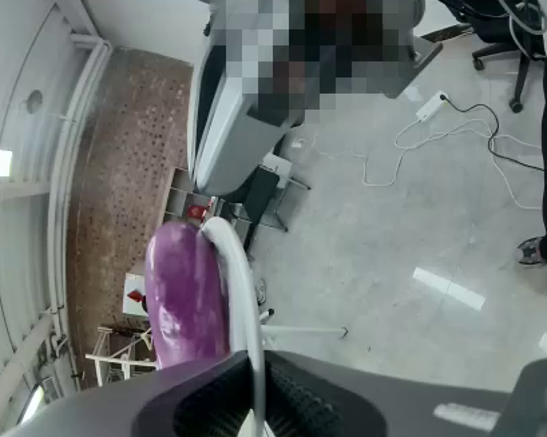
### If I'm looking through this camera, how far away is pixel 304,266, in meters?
1.721 m

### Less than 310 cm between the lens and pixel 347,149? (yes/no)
Yes

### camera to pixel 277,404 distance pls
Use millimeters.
73 mm

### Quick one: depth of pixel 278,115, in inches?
3.2 in

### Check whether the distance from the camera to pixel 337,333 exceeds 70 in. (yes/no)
No

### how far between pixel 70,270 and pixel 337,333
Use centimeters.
332.0 cm

